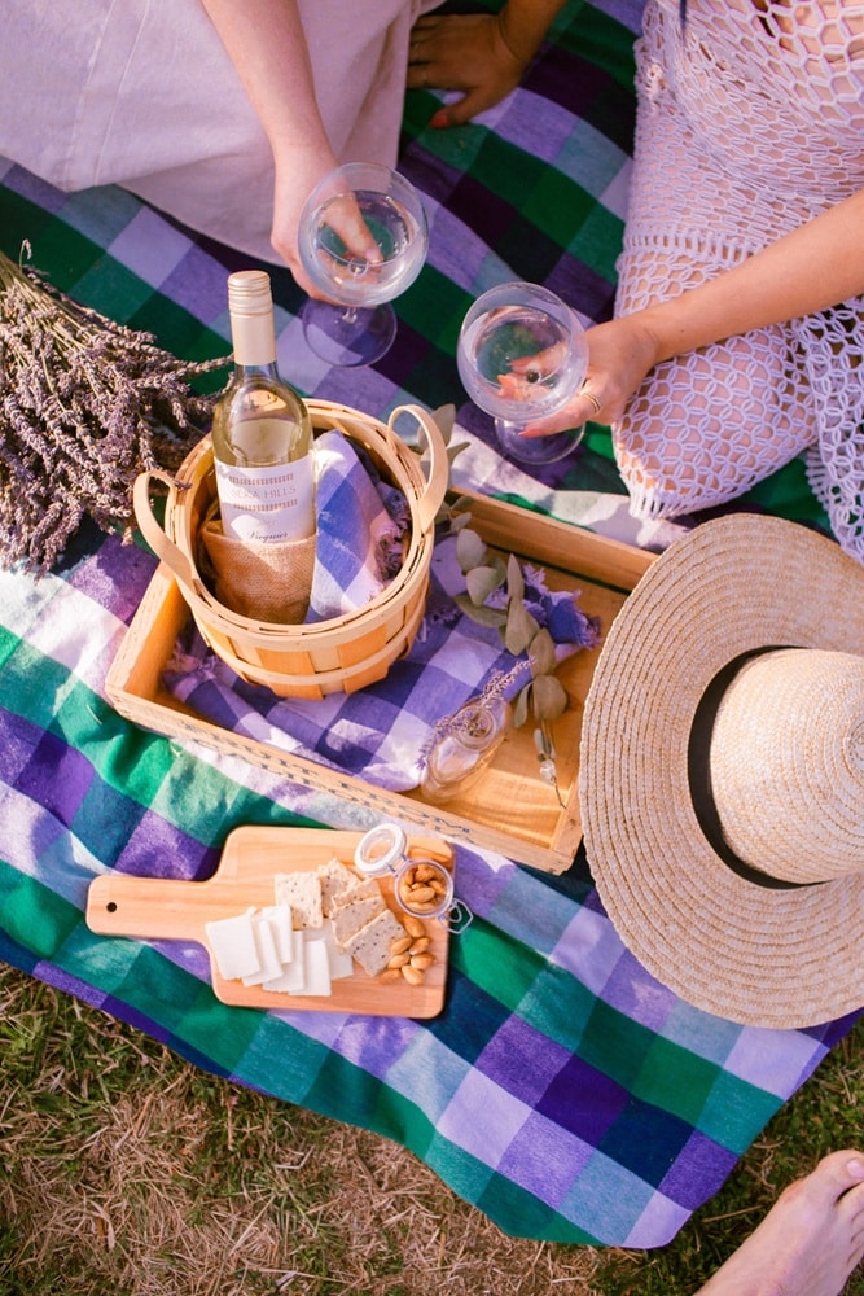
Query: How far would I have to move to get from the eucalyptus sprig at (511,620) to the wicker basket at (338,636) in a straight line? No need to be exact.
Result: approx 22 centimetres
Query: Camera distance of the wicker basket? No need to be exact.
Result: Close to 108 centimetres.
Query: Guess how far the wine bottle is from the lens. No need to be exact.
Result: 107 centimetres.
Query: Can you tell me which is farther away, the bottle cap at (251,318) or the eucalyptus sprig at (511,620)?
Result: It's the eucalyptus sprig.
